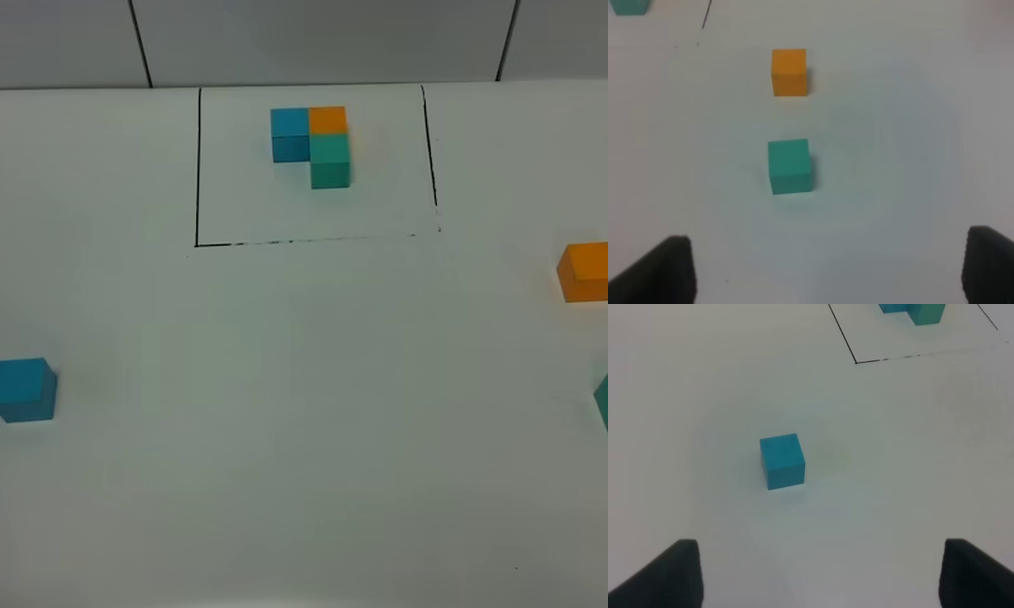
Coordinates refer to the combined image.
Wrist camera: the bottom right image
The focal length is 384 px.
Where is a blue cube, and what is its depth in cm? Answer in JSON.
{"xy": [782, 460], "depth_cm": 37.3}
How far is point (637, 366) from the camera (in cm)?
49.6
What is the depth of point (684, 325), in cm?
55.6
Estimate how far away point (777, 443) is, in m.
0.386
